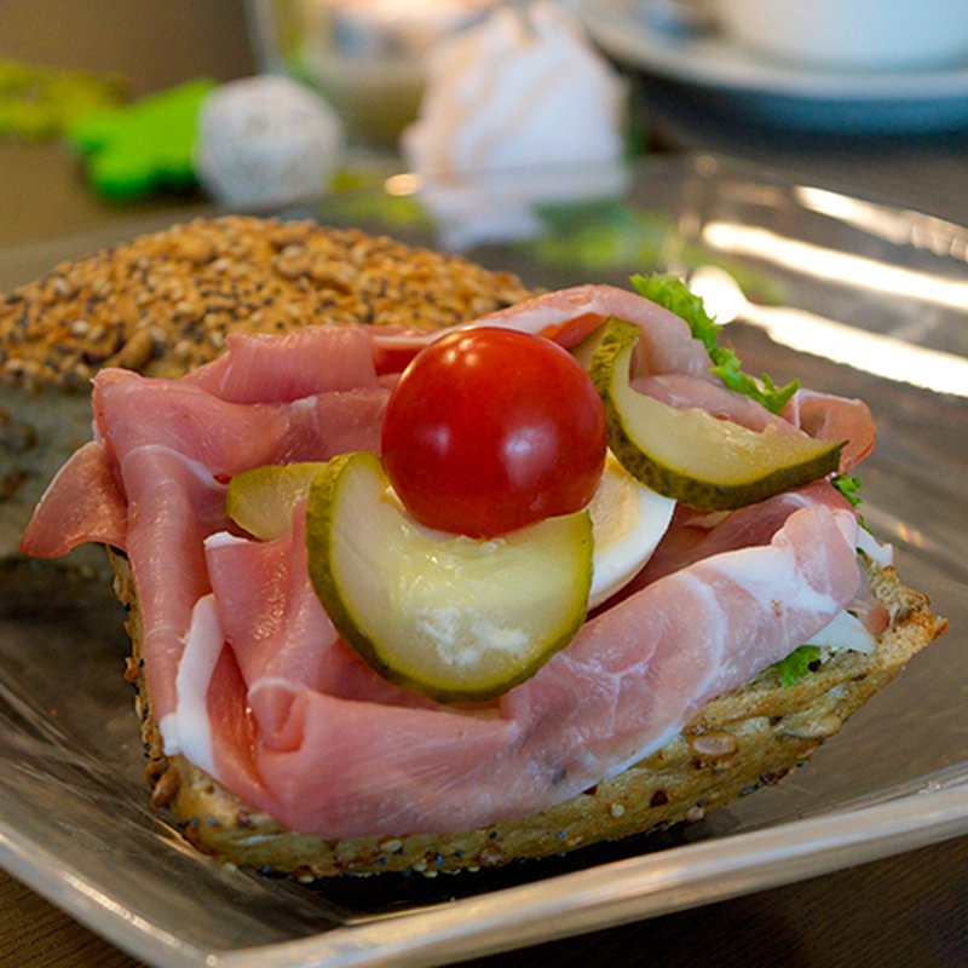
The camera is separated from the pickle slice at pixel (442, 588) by 24.2 cm.
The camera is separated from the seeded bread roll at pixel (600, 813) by 25.9 cm.
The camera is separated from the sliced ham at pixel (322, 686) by 24.2 cm.
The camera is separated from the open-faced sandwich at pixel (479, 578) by 24.3 cm.
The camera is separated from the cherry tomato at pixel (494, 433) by 24.9 cm.
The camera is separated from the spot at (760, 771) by 27.1 cm.
